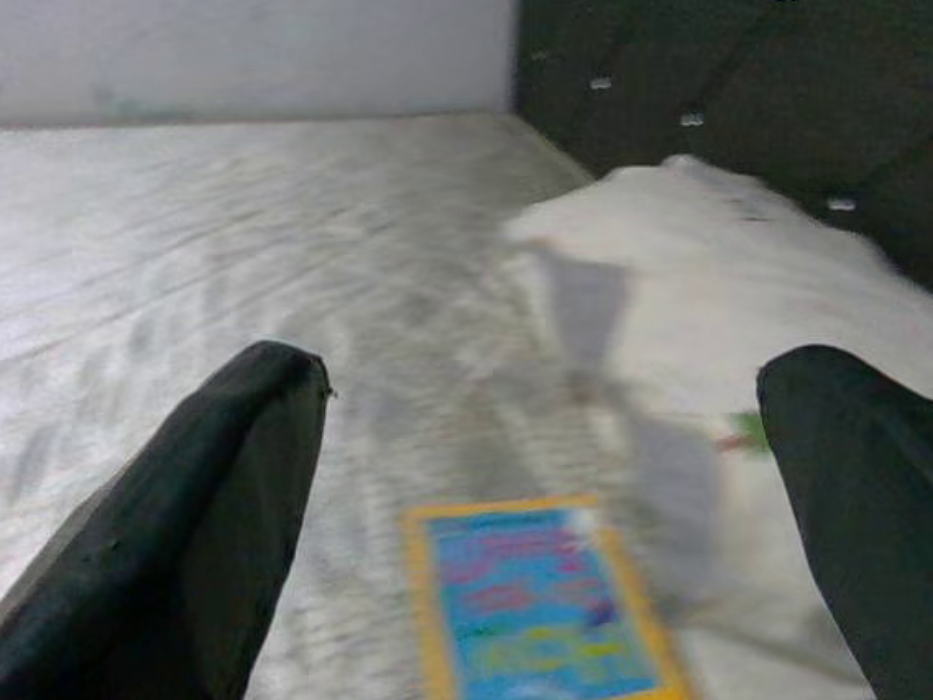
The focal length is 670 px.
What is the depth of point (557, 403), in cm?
66.7
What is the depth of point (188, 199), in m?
1.025
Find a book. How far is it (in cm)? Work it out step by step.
Location: (542, 631)
Edge pixels: (423, 630), (643, 597)
Apparent size = sqrt((643 - 423)**2 + (630 - 597)**2) = 222 px
Physical size ~ 15.7 cm
Distance from the camera = focal length * physical size / apparent size = 670 * 15.7 / 222 = 47.4 cm
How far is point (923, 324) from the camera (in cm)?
50.2
